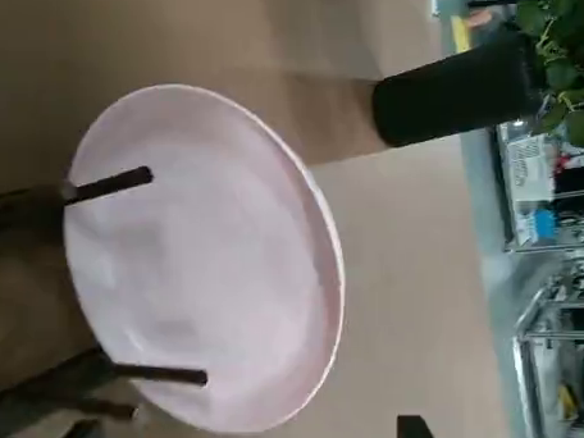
<question>distance camera the spot at (131, 328)
(in inches) Leave out the unit.</question>
<answer>12</answer>
<question>Pick the farther one: the spot at (240, 340) or the spot at (348, 220).</question>
<answer>spot at (348, 220)</answer>
<question>distance camera the spot at (206, 135)
(in inches) Leave out the unit.</question>
<answer>9</answer>
<question>If you stretched a string from the spot at (291, 4) straight to the spot at (369, 404), how long would it be? (in inches) Leave out the unit.</question>
<answer>18</answer>
<question>How much is the distance from the spot at (240, 340) to the spot at (348, 220)? (in inches) Leave out the unit.</question>
<answer>14</answer>
